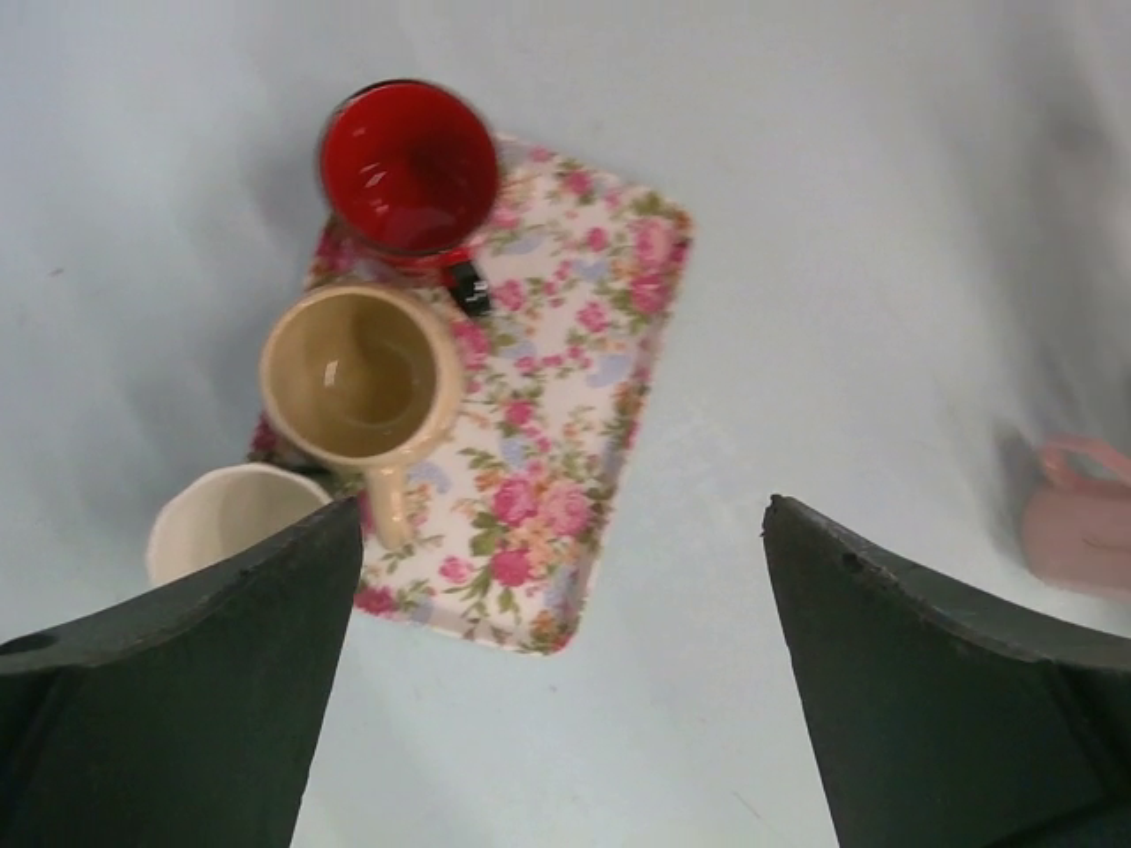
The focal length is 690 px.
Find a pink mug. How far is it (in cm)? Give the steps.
Location: (1078, 516)
Opposite edges: (1076, 437), (1076, 589)
Size in pixels = 589 - 437 = 152 px
Actual size ~ 10.3 cm
Depth = focal length * actual size / size in pixels = 690 * 10.3 / 152 = 46.8 cm
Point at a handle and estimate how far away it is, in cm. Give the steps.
Location: (382, 481)
Opposite edges: (384, 469), (392, 550)
Size in pixels = sqrt((392 - 384)**2 + (550 - 469)**2) = 81 px
Actual size ~ 4.2 cm
Depth = focal length * actual size / size in pixels = 690 * 4.2 / 81 = 35.8 cm
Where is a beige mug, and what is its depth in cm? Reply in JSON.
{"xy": [359, 363], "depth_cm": 37.9}
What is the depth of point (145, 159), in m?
0.392
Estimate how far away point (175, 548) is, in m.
0.290
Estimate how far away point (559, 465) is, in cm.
43.1
